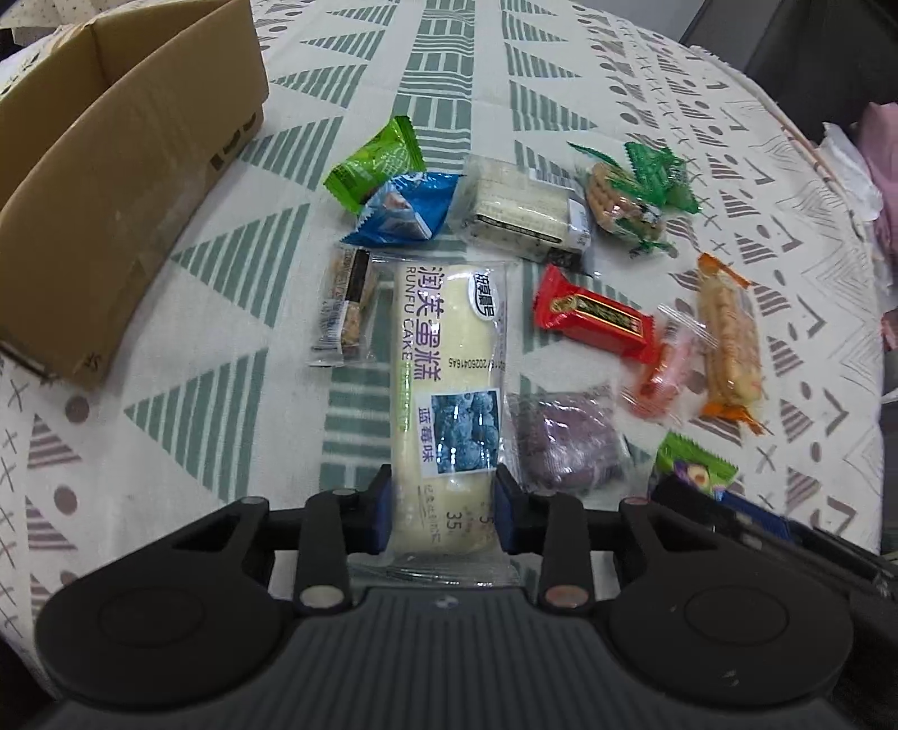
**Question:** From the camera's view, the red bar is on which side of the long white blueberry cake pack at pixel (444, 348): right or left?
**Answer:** right

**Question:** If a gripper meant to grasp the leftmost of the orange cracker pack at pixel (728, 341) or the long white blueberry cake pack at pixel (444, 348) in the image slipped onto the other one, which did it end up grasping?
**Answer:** the orange cracker pack

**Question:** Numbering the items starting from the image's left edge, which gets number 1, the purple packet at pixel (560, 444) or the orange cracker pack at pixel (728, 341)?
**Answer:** the purple packet

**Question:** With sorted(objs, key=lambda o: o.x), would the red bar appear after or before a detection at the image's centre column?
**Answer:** after

